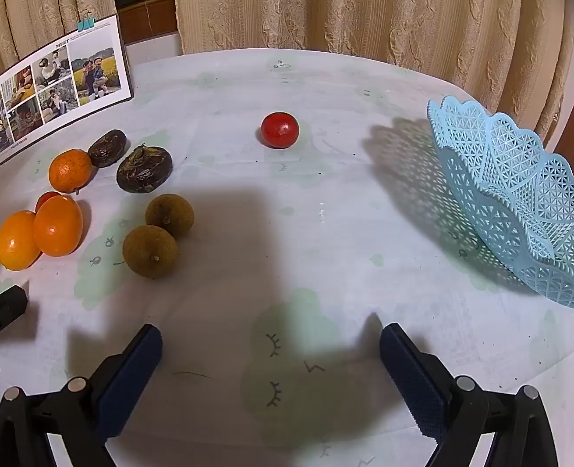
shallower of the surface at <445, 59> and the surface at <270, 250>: The surface at <270, 250>
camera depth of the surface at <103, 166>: 19cm
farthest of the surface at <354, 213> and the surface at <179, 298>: The surface at <354, 213>
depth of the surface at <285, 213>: 16cm
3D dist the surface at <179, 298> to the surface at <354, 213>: 11cm
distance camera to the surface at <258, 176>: 18cm
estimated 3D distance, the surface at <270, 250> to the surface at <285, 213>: 3cm
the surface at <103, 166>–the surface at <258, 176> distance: 14cm
